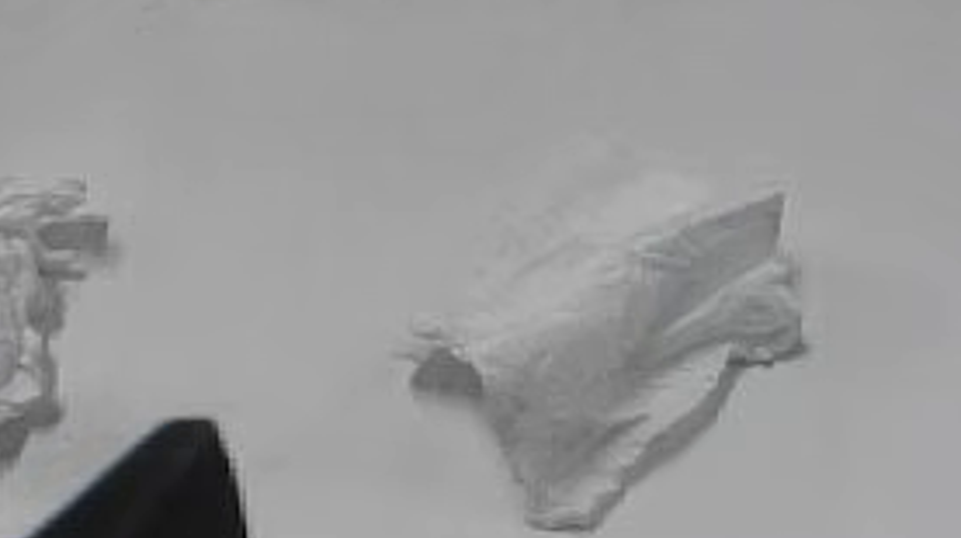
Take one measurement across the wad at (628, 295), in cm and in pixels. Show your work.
Physical size ≈ 7.5 cm
Opposite edges: (487, 416), (746, 196)
Size in the image = √((746 - 487)² + (416 - 196)²) = 340 px
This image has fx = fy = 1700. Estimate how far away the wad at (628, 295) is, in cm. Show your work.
Distance from the camera = focal length · physical size / size in the image = 1700 · 7.5 / 340 = 37.5 cm
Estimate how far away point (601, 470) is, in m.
0.348
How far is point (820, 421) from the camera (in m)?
0.364
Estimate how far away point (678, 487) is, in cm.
35.1
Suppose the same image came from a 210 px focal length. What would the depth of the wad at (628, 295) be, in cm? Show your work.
Distance from the camera = focal length · physical size / size in the image = 210 · 7.5 / 340 = 4.6 cm
